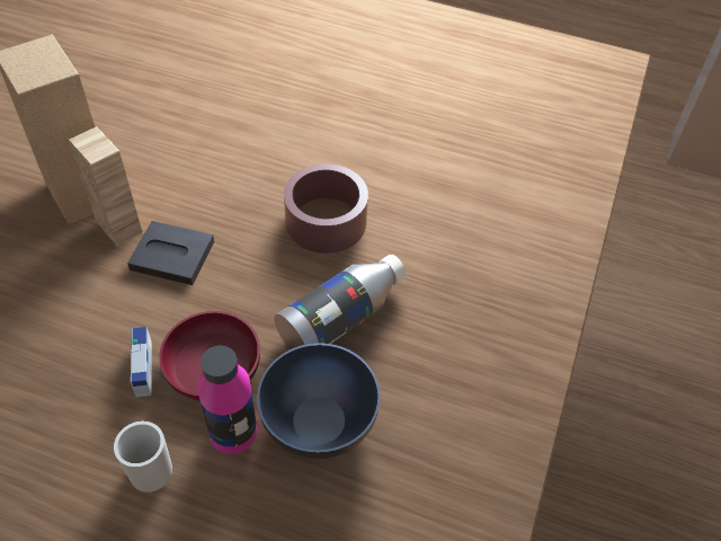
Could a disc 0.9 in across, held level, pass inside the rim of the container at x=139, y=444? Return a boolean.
True
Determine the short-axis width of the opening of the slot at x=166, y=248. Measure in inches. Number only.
0.7
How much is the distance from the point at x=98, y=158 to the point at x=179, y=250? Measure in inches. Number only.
5.5
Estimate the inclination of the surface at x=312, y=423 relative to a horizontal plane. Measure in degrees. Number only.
0
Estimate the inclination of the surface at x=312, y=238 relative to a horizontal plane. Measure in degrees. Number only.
90
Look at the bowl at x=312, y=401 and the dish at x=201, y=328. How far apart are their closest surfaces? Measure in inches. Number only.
1.0
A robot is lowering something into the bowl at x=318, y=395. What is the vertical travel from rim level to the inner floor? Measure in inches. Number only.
2.0
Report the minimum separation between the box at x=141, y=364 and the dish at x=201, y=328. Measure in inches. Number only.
0.5
